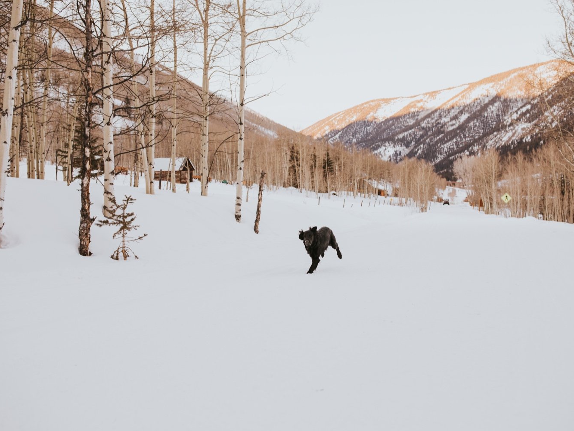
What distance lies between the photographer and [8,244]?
21.2ft

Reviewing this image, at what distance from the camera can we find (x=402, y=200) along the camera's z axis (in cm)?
7007

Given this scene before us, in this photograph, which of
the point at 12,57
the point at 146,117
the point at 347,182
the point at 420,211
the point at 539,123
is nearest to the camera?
the point at 12,57

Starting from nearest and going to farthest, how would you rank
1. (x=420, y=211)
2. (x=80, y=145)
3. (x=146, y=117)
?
1. (x=146, y=117)
2. (x=80, y=145)
3. (x=420, y=211)

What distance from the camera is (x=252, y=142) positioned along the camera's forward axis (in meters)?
59.6

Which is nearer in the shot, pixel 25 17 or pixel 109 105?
pixel 25 17

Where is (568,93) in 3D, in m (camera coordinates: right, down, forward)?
(13.78, -5.97, 14.42)

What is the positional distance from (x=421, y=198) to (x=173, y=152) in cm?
5579

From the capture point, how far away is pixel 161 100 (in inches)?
286

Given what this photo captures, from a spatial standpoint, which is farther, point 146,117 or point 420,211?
point 420,211

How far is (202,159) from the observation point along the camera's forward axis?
15889 millimetres

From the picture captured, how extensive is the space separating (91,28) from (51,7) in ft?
15.5

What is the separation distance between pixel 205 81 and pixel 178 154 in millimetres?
58747

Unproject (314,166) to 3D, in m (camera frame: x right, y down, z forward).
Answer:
(5.56, -9.73, 60.96)

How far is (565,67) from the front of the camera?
1572cm

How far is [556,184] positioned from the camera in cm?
3842

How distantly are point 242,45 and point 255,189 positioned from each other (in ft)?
131

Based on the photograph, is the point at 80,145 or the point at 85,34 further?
the point at 80,145

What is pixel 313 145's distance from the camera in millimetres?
63487

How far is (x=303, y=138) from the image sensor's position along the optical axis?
201ft

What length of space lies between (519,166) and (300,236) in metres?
55.5

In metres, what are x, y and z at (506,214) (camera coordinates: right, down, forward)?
(37.50, -0.13, 50.83)

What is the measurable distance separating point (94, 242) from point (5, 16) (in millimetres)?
5309
